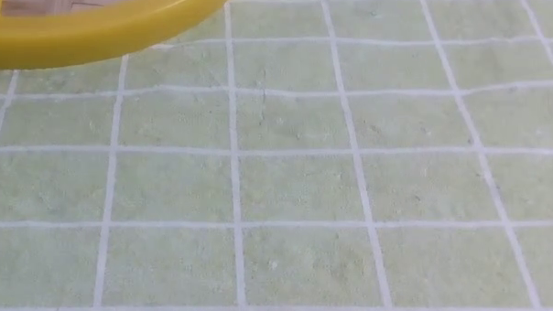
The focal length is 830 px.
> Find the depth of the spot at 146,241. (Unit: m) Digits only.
0.29
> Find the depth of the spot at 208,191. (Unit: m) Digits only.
0.31
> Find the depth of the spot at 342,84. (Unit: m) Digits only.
0.37
